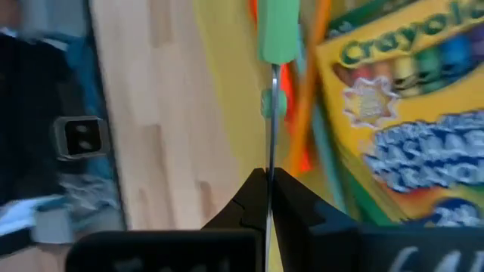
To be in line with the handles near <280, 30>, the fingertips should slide 1 mm to the right.
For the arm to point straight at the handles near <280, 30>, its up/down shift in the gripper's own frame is 60 mm up.
